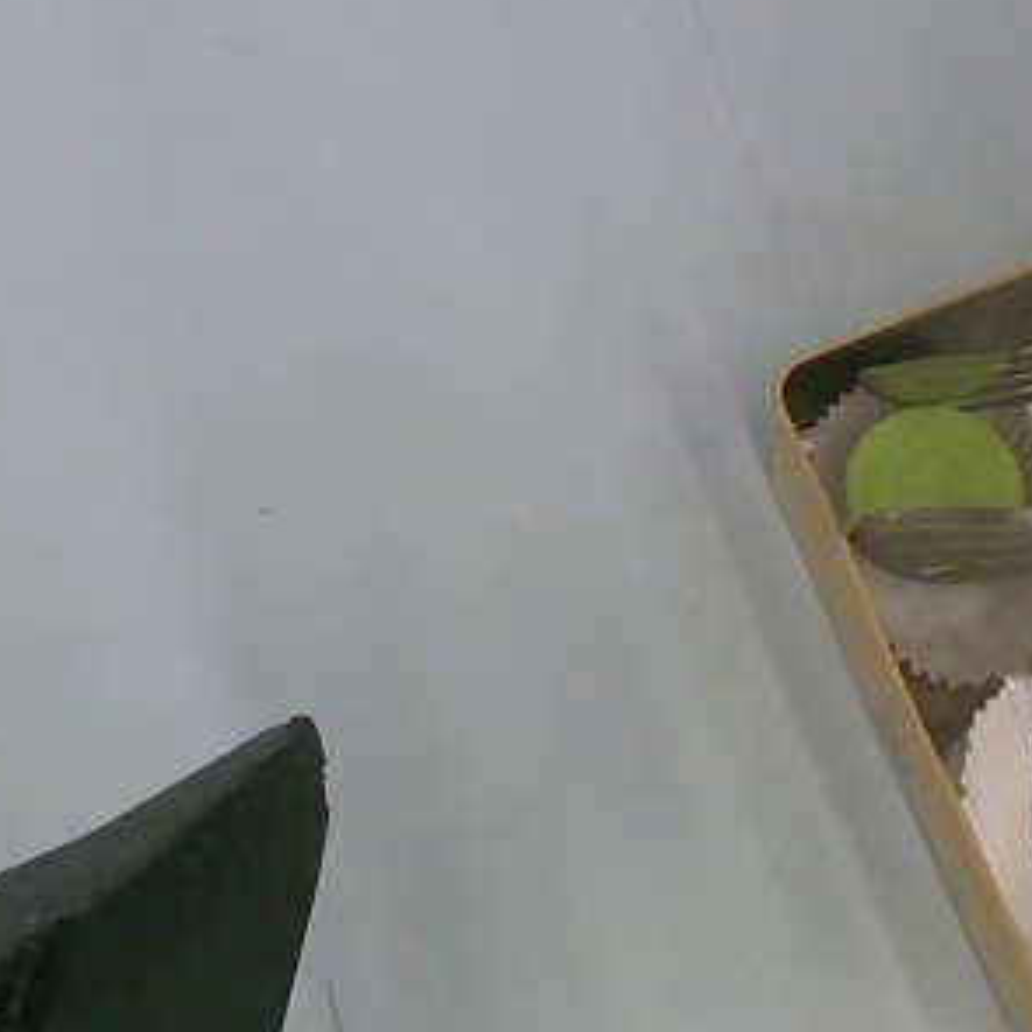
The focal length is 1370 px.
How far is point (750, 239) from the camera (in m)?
0.41
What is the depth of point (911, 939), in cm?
34.8
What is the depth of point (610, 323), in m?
0.41
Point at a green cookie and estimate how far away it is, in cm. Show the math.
Pixel: (932, 456)
Opposite edges: (850, 464), (1014, 453)
Apparent span = sqrt((1014 - 850)^2 + (464 - 453)^2) = 164 px
True span ≈ 4.4 cm
Depth = focal length * true span / apparent span = 1370 * 4.4 / 164 = 36.8 cm
